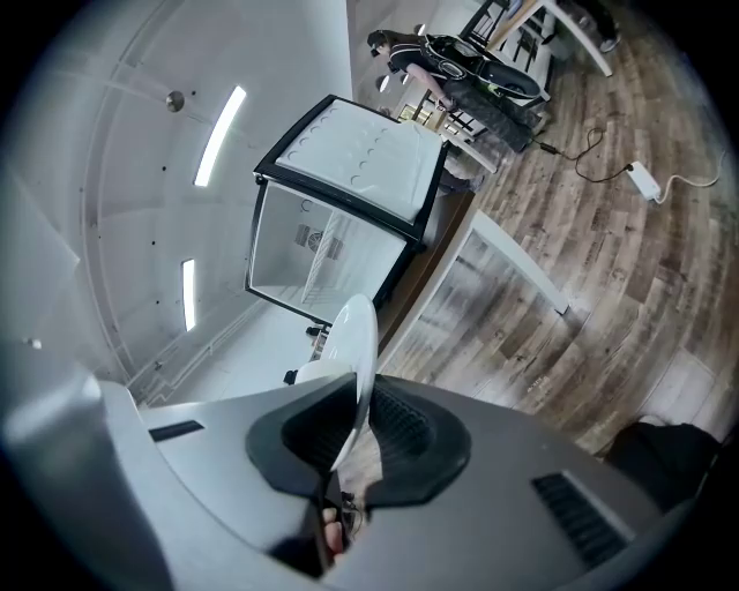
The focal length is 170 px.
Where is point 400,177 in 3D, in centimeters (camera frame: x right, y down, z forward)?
(8.5, -30.8, 41.7)

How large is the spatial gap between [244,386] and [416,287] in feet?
15.408

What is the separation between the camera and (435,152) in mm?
412

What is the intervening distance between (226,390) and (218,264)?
9.800 feet

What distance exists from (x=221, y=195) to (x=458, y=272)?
14.145 ft

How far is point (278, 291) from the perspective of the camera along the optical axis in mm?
618

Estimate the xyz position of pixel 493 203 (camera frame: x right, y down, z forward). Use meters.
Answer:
(1.113, -0.784, 1.262)

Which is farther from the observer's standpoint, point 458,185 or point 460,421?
point 458,185

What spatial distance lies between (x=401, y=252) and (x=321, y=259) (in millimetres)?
304

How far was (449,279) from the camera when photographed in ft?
5.035

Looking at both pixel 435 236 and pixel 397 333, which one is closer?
pixel 435 236

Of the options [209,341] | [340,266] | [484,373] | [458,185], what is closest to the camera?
[340,266]

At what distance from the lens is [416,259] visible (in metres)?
0.480

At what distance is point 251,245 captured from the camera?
0.486 metres

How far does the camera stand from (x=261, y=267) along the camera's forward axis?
22.48 inches

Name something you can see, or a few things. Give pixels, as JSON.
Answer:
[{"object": "plate", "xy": [355, 337]}]

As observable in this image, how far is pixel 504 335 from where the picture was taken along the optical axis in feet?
2.713

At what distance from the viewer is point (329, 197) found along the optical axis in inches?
14.71
